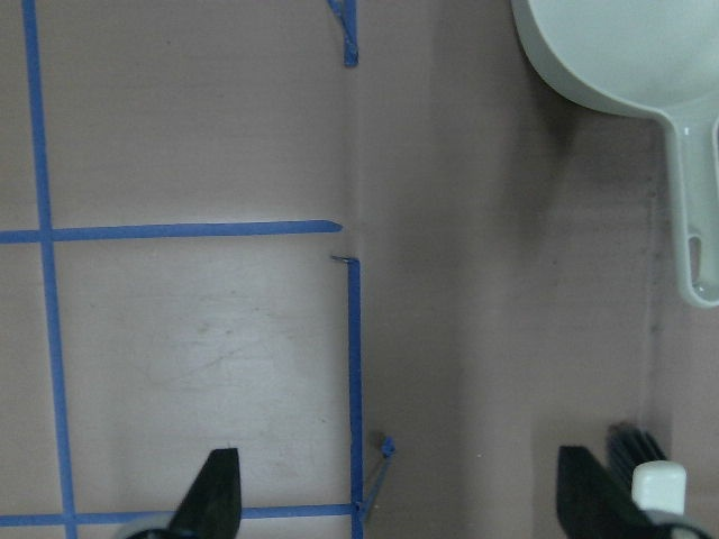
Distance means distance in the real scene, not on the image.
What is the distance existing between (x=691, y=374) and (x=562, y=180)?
0.196 metres

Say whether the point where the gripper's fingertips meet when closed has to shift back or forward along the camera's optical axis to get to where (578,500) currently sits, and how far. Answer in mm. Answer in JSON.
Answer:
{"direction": "back", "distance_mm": 29}

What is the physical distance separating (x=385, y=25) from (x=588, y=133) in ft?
0.584

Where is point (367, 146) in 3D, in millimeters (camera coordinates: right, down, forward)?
(4, -98, 406)

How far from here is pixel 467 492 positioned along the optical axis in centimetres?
43.9

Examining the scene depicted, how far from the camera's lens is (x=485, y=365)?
427mm

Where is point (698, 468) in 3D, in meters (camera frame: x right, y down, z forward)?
(0.286, 0.168, 0.441)

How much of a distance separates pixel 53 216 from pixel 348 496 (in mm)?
329

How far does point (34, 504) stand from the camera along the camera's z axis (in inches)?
17.04

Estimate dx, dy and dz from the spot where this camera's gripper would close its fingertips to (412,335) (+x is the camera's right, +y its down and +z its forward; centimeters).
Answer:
(2.9, -0.6, 26.3)

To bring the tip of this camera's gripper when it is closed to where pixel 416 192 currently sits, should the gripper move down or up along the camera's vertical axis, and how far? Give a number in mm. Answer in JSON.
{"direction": "up", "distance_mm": 120}

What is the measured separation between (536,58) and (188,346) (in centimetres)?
34.7

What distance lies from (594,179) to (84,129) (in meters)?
0.399

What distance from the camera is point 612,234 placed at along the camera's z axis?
417 mm

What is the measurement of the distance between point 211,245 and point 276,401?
0.451 ft

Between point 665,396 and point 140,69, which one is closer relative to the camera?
point 140,69

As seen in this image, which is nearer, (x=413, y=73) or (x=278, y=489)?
(x=413, y=73)

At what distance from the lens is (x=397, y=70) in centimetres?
40.0

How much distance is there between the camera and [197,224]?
410mm

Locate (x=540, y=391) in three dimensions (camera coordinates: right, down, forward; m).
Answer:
(0.147, 0.099, 0.430)

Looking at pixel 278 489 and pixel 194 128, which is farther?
pixel 278 489

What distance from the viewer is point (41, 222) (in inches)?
16.05

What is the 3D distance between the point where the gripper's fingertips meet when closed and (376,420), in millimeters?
278

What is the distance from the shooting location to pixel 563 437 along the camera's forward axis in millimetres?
435

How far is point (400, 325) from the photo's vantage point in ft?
1.385
